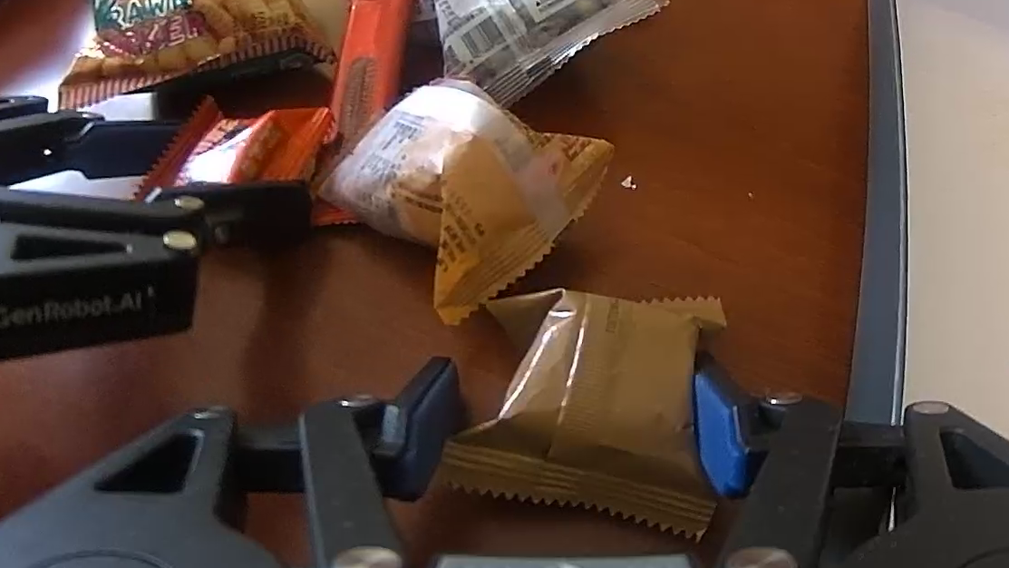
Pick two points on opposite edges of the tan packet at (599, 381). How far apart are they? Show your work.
Actual span ≈ 3.9 cm
Endpoints: (574, 505), (616, 299)
Span in pixels = √((616 − 574)² + (505 − 299)²) = 210 px
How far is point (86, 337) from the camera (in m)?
0.114
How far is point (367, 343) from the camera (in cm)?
17.7
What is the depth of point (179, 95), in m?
0.252
